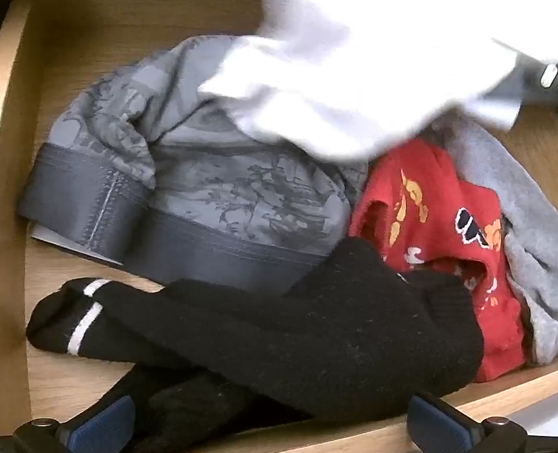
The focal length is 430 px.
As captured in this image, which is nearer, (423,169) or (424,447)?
(424,447)

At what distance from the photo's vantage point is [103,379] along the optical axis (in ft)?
0.578

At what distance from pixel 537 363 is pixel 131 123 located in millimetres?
260

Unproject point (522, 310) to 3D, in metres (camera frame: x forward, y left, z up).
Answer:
(0.237, -0.149, -0.045)

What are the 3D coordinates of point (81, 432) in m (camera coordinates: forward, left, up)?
(0.093, 0.050, -0.049)

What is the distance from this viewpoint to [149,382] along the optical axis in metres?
0.152

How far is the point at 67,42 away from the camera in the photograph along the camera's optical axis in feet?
0.773

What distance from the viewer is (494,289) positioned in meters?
0.229

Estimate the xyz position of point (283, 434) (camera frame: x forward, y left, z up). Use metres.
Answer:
(0.150, -0.002, -0.076)

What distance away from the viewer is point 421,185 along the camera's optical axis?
0.223 metres

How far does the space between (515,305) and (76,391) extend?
0.784 ft

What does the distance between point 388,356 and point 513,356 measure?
129 mm

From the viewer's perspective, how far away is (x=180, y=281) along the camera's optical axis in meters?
0.181

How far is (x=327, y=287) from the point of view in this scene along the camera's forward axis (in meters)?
0.179

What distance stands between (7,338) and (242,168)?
0.375 ft

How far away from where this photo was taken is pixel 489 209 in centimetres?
23.8

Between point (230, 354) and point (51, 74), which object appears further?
point (51, 74)

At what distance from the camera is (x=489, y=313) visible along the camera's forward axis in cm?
22.3

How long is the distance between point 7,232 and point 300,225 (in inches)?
4.71

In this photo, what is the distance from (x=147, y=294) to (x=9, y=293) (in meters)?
0.058
